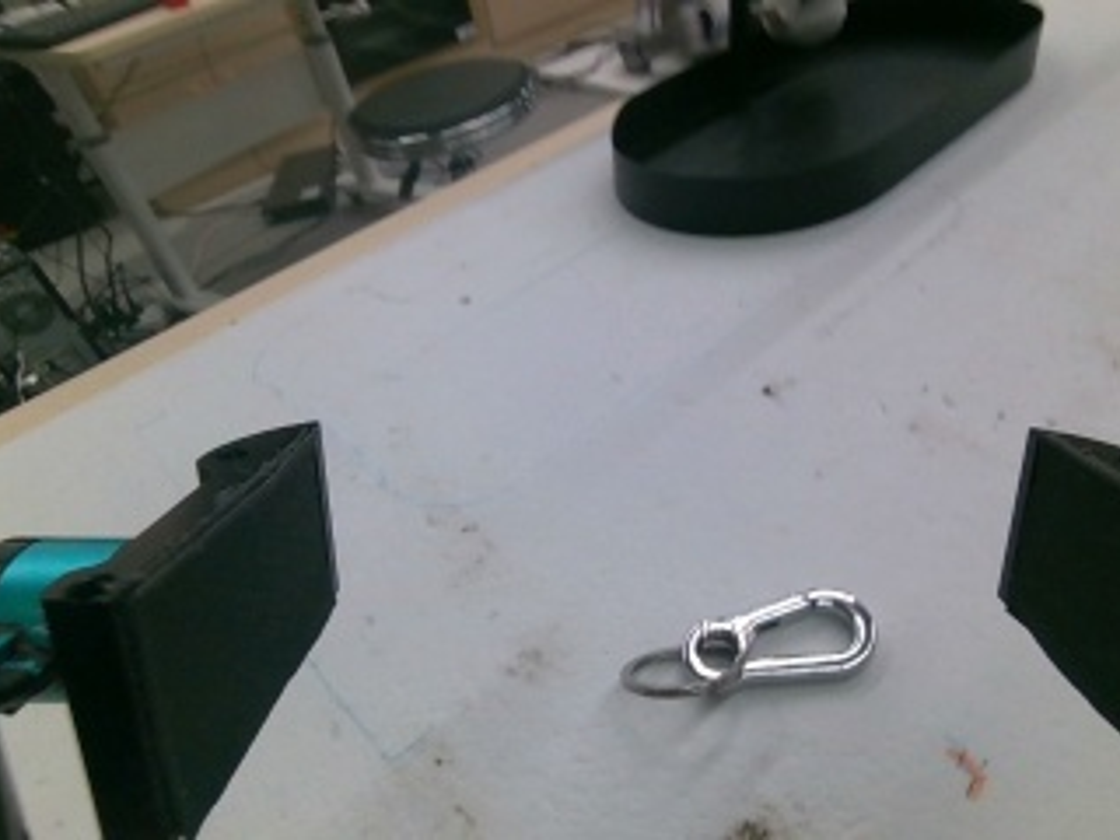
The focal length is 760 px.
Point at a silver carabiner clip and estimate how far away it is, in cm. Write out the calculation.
Position in the image: (722, 670)
Opposite edges: (635, 660), (874, 627)
Size in pixels = √((874 − 635)² + (660 − 627)²) = 241 px
Actual size ≈ 6.1 cm
Depth = focal length × actual size / size in pixels = 760 × 6.1 / 241 = 19.2 cm
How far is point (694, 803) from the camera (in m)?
0.171
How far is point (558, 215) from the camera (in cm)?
40.4
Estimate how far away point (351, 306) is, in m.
0.370
